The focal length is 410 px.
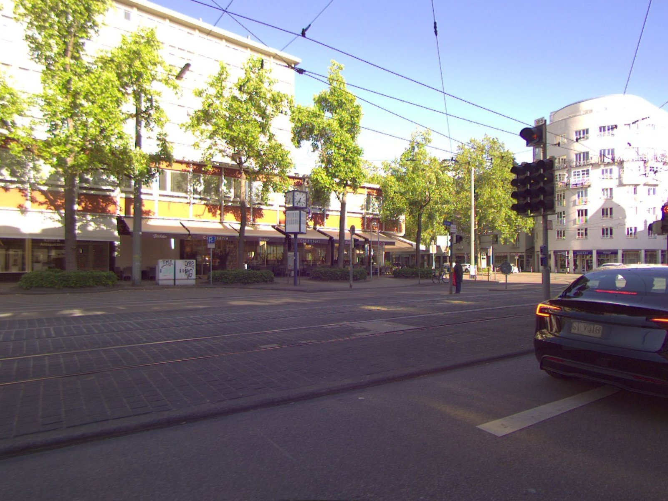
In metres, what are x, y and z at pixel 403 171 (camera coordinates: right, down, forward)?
(5.96, -6.58, 35.84)

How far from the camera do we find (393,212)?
40.4 metres

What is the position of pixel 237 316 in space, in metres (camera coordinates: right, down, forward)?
(-2.27, 1.49, 9.54)

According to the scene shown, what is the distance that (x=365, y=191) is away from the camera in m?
37.6

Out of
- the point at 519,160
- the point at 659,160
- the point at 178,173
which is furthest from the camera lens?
the point at 659,160

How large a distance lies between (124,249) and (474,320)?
2482cm

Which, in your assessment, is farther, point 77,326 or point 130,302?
point 130,302

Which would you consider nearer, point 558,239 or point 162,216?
point 162,216

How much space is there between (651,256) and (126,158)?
7029 centimetres

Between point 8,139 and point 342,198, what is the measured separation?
19.6 meters

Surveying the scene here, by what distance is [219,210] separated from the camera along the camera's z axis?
29118mm

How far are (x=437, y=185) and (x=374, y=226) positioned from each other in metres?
7.21

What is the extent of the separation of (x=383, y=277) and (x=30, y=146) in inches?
905

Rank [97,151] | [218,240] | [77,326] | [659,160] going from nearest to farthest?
[77,326] < [97,151] < [218,240] < [659,160]

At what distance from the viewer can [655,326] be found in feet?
12.7

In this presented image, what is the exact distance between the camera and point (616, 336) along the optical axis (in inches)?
158

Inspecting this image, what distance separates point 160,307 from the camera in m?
11.5

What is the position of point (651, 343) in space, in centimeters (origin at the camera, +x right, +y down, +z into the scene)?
(293, 83, 388)

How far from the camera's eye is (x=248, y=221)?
3062 cm

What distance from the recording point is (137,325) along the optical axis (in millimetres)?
8194

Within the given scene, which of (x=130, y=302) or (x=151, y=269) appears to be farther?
(x=151, y=269)

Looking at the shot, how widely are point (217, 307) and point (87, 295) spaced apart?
8.51m

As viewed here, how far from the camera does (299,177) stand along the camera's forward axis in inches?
1310
